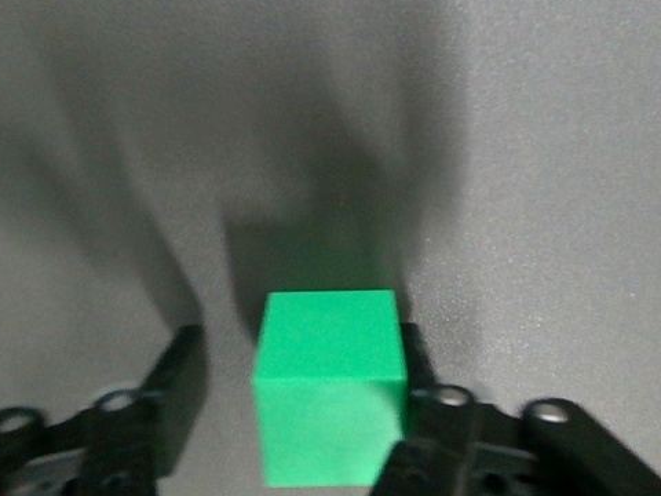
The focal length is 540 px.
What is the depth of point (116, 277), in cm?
14.6
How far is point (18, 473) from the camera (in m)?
0.100
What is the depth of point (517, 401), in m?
0.162
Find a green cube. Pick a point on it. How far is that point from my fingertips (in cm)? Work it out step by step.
Where the fingertips would meet: at (301, 374), depth ≈ 16.4 cm
Green cube: at (328, 372), depth ≈ 11.9 cm
Ahead = object depth - fingertip depth = 11.9 - 16.4 = -4.5 cm
Right of the fingertips ≈ 0.9 cm
Down from the fingertips ≈ -1.8 cm
Total distance = sqrt(ahead^2 + right^2 + down^2) = sqrt((-4.5)^2 + 0.9^2 + (-1.8)^2) = 4.9 cm
